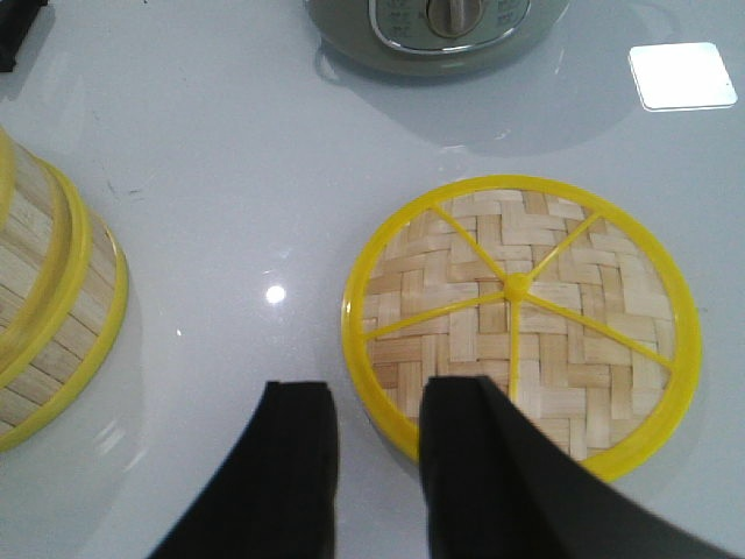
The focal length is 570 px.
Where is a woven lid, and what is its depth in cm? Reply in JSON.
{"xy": [520, 282], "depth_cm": 34.6}
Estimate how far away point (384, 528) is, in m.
0.323
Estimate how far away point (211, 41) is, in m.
0.567
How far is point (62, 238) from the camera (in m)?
0.355
